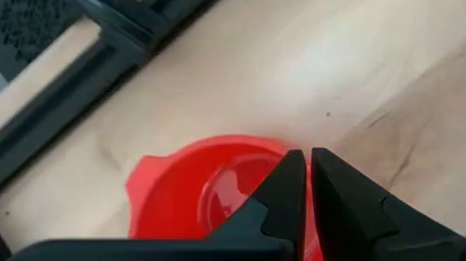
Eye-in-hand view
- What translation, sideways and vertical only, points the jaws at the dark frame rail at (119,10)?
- left by 0.080 m / up by 0.036 m
